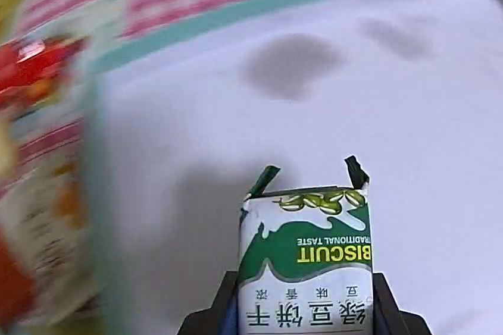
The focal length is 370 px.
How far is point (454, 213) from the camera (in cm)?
16.9
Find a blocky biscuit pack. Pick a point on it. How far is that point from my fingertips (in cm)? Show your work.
Where the fingertips would meet: pixel (302, 286), depth ~ 12.9 cm
Blocky biscuit pack: pixel (307, 290), depth ~ 9.8 cm
Forward = object depth - fingertip depth = 9.8 - 12.9 = -3.1 cm
Right of the fingertips ~ 0.1 cm
Down from the fingertips ~ -0.8 cm
Straight-line distance = sqrt(forward**2 + right**2 + down**2) = sqrt((-3.1)**2 + 0.1**2 + (-0.8)**2) = 3.2 cm
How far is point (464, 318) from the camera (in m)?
0.153
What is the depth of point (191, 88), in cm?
20.2
